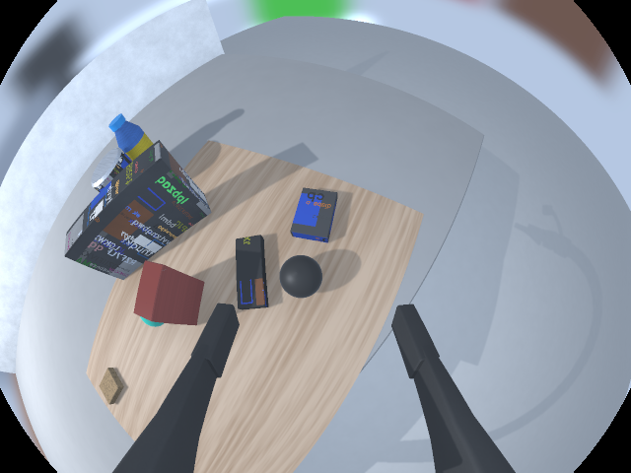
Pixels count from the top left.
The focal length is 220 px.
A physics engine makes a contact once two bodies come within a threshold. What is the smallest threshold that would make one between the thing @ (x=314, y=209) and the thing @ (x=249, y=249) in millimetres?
Roughly 34 millimeters.

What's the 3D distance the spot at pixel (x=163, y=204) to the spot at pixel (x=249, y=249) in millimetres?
Roughly 121 millimeters.

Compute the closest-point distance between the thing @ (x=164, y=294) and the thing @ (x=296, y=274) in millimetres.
Roughly 102 millimeters.

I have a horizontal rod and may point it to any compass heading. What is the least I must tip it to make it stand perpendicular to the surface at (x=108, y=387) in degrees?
Roughly 90 degrees.

